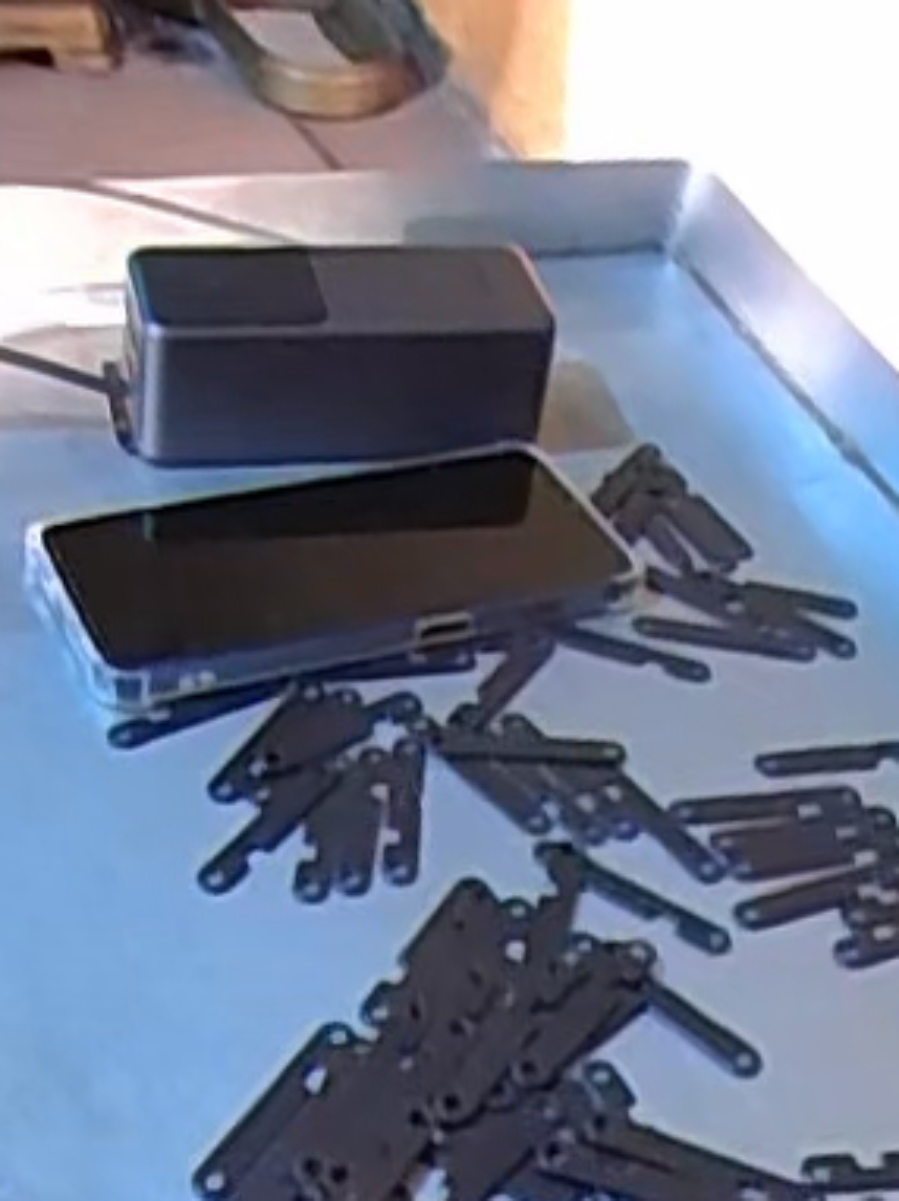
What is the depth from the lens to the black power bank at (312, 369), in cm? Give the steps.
Opposite edges: (121, 357), (554, 354)
Physical span across the line of sight ~ 13.6 cm
Apparent span = sqrt((554 - 121)**2 + (357 - 354)**2) = 433 px
Focal length ~ 1880 px
Distance = focal length * physical span / apparent span = 1880 * 13.6 / 433 = 59.0 cm
